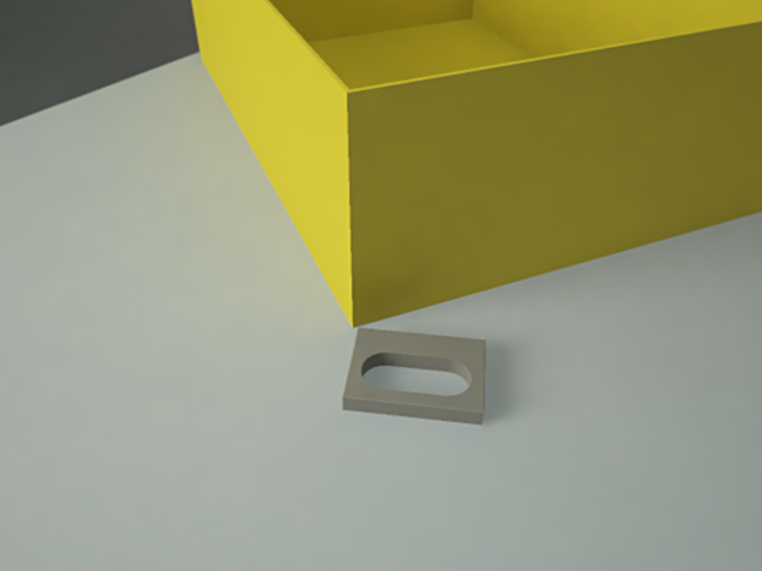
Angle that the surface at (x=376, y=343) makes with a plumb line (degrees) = 90
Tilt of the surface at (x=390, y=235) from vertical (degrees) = 0
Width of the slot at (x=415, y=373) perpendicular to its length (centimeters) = 2
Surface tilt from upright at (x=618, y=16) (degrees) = 0
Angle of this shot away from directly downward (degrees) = 50
